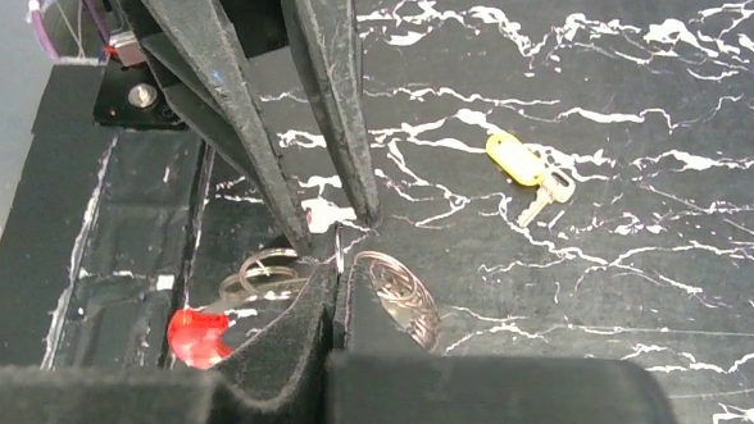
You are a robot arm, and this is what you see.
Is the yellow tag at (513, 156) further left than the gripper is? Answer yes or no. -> no
